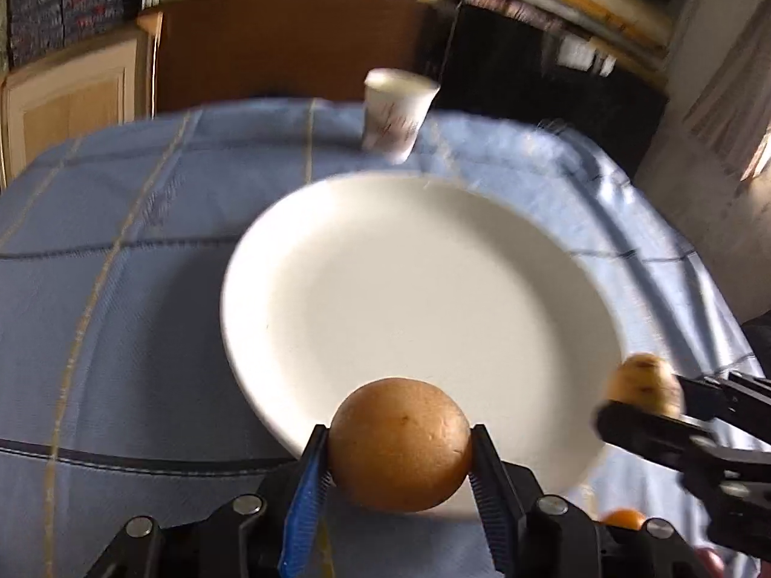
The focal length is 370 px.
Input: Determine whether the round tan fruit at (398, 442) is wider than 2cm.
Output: yes
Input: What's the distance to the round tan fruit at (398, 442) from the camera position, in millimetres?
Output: I'd say 101mm.
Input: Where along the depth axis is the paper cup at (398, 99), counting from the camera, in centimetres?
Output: Maybe 29.4cm.
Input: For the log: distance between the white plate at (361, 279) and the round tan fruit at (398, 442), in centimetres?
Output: Just about 16.2cm.
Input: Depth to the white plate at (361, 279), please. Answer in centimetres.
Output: About 24.5cm from the camera.
